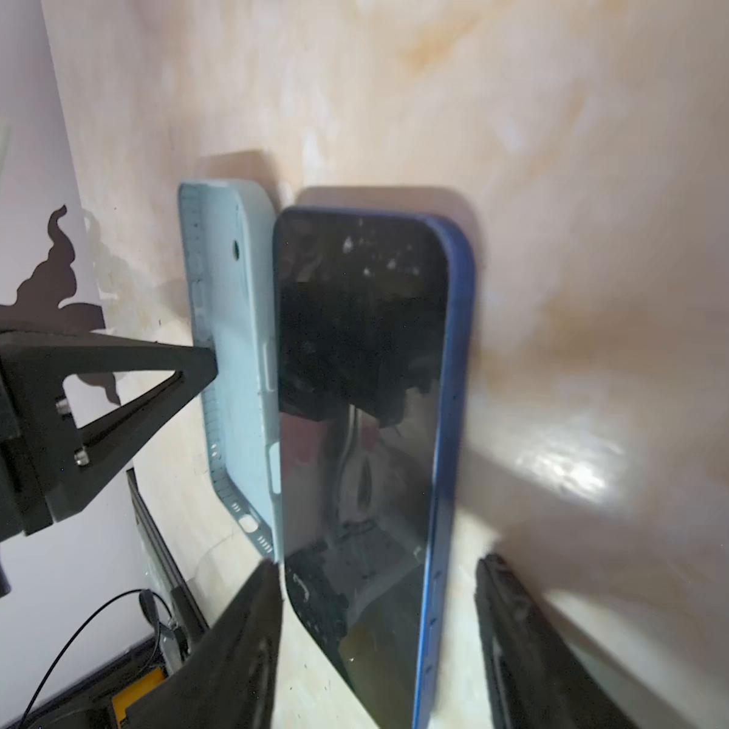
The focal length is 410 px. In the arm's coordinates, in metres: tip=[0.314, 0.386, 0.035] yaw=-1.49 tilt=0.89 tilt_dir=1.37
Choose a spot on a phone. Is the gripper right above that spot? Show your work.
Phone: pixel (376, 287)
Spot straight below the gripper: (417, 548)
Offset right in the picture ~ -0.013 m
Offset up in the picture ~ 0.061 m
Picture right, in the arm's axes = (cos(yaw), sin(yaw)) = (cos(-1.49), sin(-1.49)) = (0.081, -0.997)
Picture up, in the arm's axes = (-sin(yaw), cos(yaw)) = (0.997, 0.081)
Move = offset right * picture right + offset up * picture up = -0.013 * (0.081, -0.997) + 0.061 * (0.997, 0.081) = (0.060, 0.018) m
New position = tip + move = (0.314, 0.386) + (0.060, 0.018) = (0.374, 0.404) m
Distance to move = sqrt(0.060**2 + 0.018**2) = 0.063 m
Lined up (within 0.02 m)? 0.063 >= 0.02, so no
